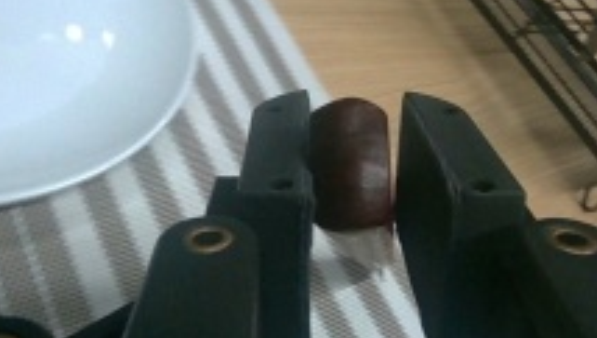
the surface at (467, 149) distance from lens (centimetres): 8.7
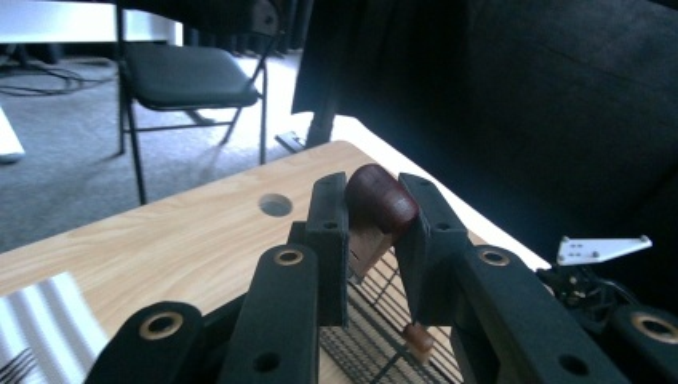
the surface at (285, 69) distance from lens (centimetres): 240.3
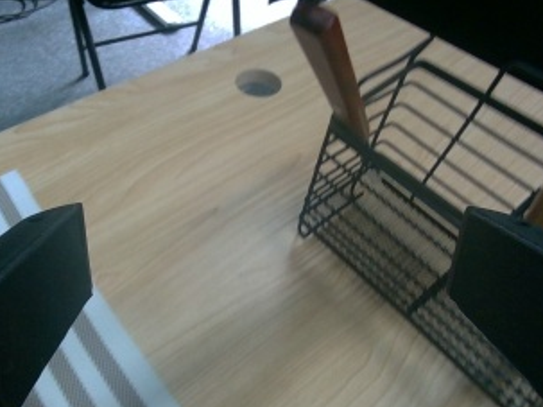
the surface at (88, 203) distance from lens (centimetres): 30.0
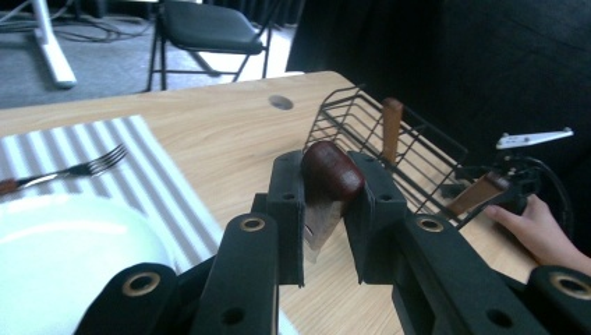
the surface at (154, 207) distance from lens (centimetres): 33.9
